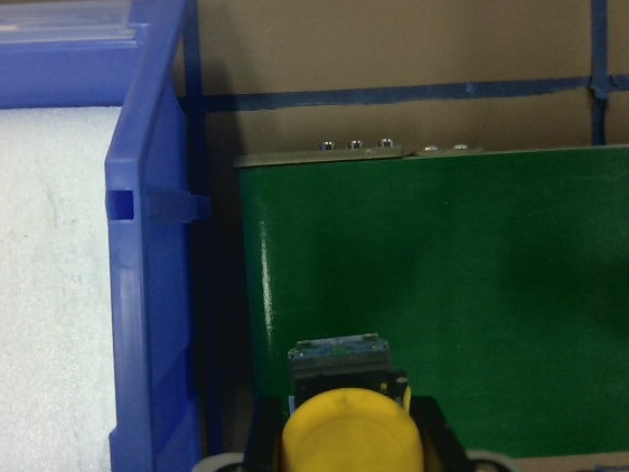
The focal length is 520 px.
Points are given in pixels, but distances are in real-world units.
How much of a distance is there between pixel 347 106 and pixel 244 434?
207 millimetres

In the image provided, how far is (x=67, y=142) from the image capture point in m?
0.28

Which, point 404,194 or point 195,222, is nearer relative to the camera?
point 404,194

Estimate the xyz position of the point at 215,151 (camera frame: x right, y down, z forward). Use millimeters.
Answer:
(-58, -50, 304)

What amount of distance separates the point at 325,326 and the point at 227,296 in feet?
0.28

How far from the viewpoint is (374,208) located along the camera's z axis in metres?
0.24

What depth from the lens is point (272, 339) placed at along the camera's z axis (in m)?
0.24

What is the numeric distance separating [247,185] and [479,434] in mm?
163

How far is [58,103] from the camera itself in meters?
0.28

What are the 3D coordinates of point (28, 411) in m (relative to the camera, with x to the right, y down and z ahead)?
(-0.162, 0.099, 0.289)

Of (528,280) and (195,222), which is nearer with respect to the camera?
(528,280)

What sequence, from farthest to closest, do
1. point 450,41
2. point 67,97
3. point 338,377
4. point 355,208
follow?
point 450,41
point 67,97
point 355,208
point 338,377

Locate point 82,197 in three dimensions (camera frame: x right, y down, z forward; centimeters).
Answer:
(-12.9, -2.1, 28.5)

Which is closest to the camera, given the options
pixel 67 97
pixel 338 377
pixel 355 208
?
pixel 338 377

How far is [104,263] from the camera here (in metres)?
0.29

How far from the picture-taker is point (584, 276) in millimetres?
247

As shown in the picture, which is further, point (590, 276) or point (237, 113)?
point (237, 113)

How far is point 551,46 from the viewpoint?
30.5 centimetres

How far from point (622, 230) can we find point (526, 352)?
73mm

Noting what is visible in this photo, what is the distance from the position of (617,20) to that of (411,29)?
0.396 ft

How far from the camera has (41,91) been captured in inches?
10.64

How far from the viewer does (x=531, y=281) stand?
246 millimetres

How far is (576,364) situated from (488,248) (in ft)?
0.23
